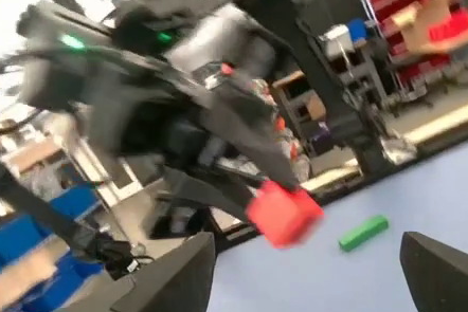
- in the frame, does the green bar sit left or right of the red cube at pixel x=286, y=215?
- right
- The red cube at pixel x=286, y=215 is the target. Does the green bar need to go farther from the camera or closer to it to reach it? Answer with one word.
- closer
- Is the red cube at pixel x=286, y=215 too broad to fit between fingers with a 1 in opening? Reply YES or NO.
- YES
